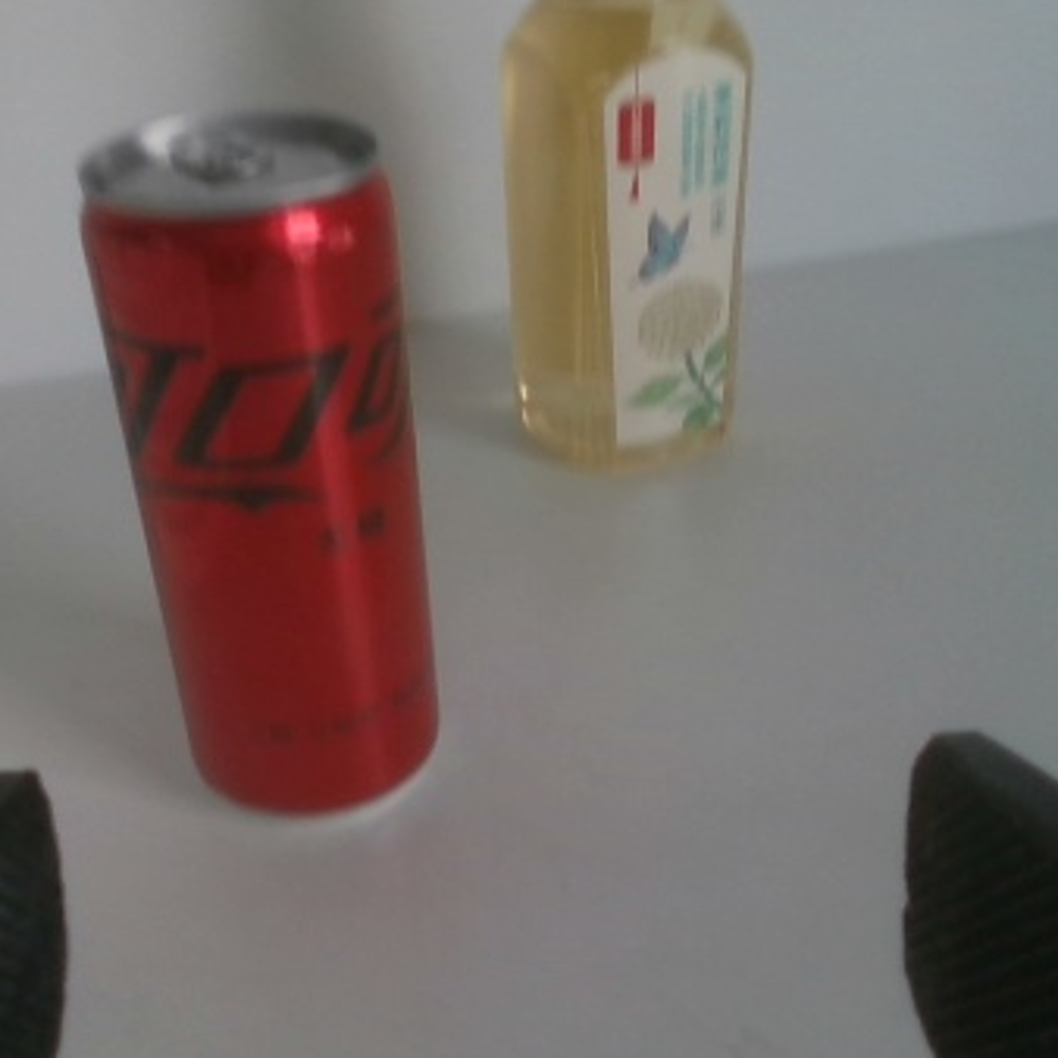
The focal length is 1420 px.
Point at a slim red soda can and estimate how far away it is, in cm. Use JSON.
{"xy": [236, 223], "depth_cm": 22.6}
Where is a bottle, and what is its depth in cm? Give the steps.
Pixel: (624, 51)
Edge pixels: (508, 200), (743, 200)
Size in the image = 743 − 508 = 235 px
Real size ≈ 6.6 cm
Depth = focal length × real size ÷ size in the image = 1420 × 6.6 ÷ 235 = 39.9 cm
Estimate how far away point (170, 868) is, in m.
0.297
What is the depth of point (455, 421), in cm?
47.7
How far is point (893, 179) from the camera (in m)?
0.558
